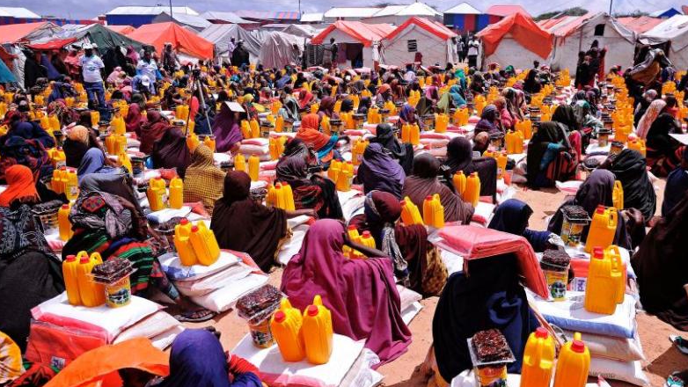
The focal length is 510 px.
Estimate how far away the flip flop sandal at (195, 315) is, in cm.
444.9
